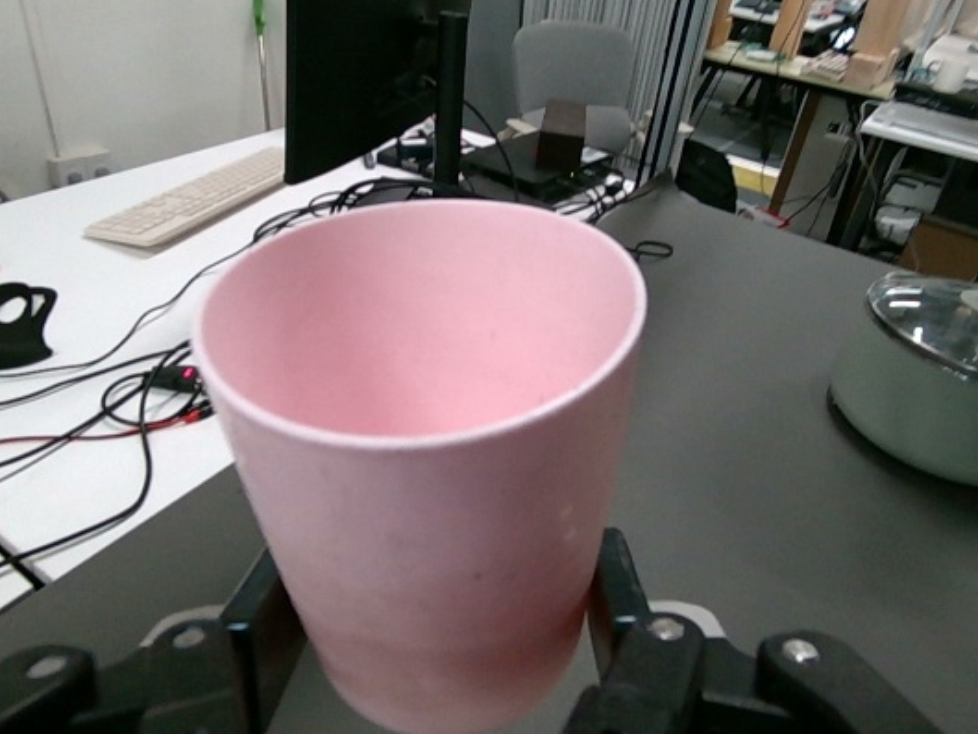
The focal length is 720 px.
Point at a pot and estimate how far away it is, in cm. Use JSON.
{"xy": [956, 376], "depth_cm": 68.1}
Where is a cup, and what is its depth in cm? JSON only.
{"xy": [418, 363], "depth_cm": 15.4}
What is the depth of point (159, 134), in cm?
236.9
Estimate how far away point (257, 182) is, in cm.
121.3
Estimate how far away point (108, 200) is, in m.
1.12
